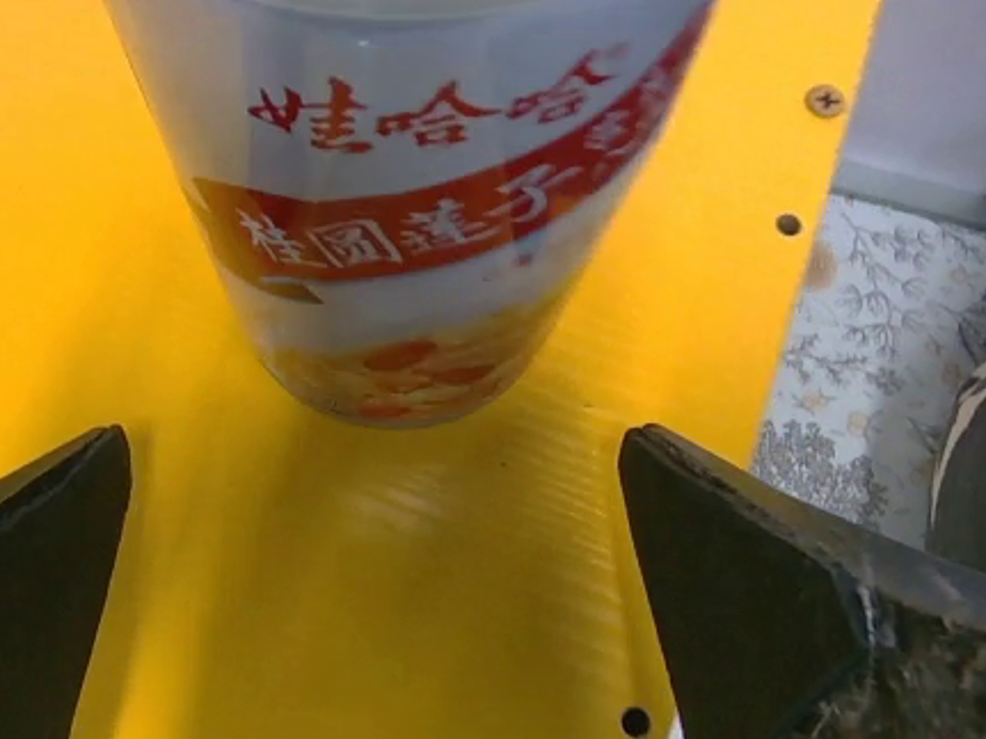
The Euclidean distance from the gripper fingertips to the tall white-lidded can at (410, 1) is ten centimetres.
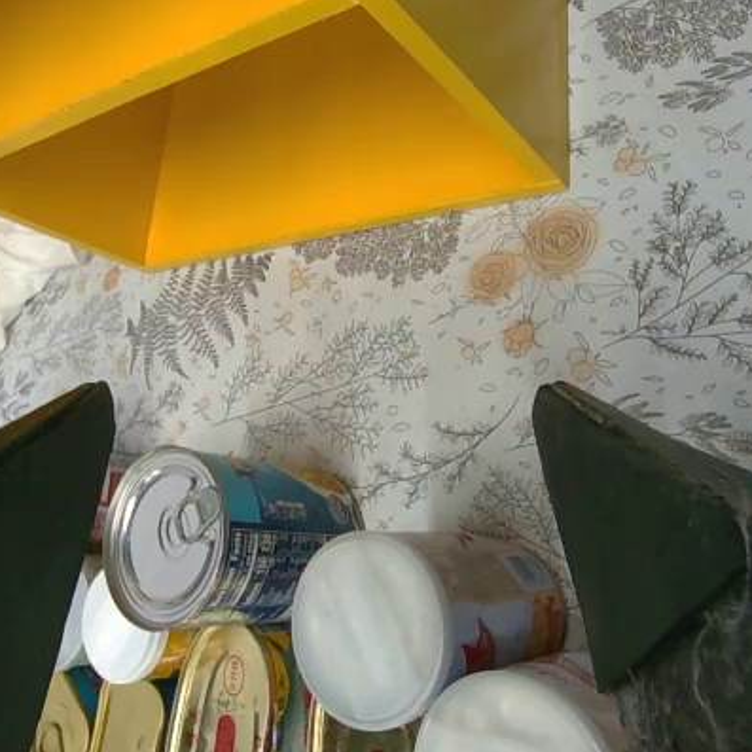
The Euclidean distance from the gripper fingertips to the white-lidded can at (400, 612) is fourteen centimetres.
